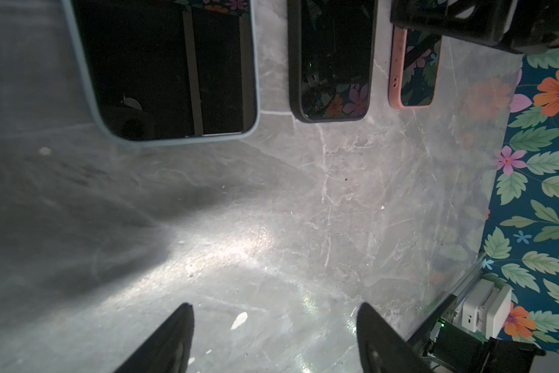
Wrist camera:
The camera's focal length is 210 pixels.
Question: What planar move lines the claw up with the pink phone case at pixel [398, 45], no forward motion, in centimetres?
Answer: Move the gripper 11 centimeters right and 11 centimeters up.

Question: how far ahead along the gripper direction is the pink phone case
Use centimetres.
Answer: About 16 centimeters.

